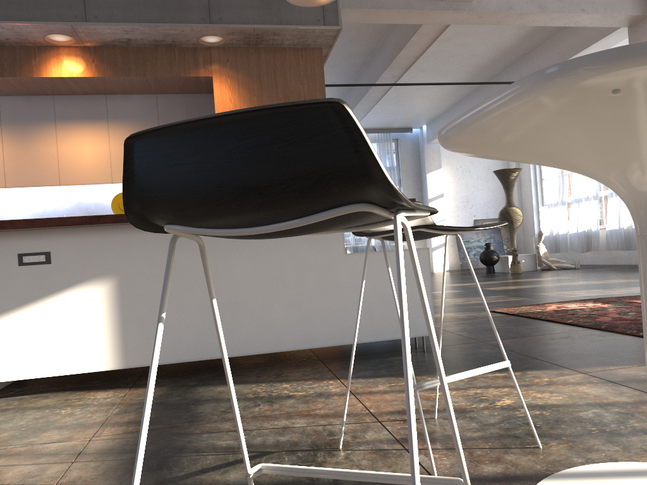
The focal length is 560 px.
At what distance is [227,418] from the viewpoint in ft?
7.74

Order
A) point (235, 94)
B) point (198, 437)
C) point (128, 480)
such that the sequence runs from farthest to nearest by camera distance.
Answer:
point (235, 94) > point (198, 437) > point (128, 480)

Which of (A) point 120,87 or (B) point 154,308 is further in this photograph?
(A) point 120,87

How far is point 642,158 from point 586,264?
1308cm

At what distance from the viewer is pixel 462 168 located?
51.8ft

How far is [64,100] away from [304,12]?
101 inches

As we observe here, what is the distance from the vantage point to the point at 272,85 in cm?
542

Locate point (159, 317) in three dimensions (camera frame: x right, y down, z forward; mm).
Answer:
(-270, 90, 803)

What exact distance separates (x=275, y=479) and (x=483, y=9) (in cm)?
626

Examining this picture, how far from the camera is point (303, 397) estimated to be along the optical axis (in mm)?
2615

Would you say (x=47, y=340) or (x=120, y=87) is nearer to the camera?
(x=47, y=340)

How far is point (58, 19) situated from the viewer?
4578mm

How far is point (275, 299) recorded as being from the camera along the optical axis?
10.8 feet

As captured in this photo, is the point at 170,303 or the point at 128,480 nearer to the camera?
the point at 128,480

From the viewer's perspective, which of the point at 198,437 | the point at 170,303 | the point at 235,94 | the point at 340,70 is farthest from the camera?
the point at 340,70

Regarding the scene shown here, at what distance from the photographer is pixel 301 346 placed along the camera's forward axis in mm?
3332

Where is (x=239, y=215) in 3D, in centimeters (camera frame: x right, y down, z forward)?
(-13, -5, 69)

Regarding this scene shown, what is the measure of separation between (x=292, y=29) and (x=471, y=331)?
3.09 meters

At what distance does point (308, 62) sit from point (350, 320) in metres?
3.13

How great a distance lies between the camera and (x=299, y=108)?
2.06ft

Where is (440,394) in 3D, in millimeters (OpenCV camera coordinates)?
(416, 622, 2492)

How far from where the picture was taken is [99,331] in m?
3.10

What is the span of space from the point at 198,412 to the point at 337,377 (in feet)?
2.61
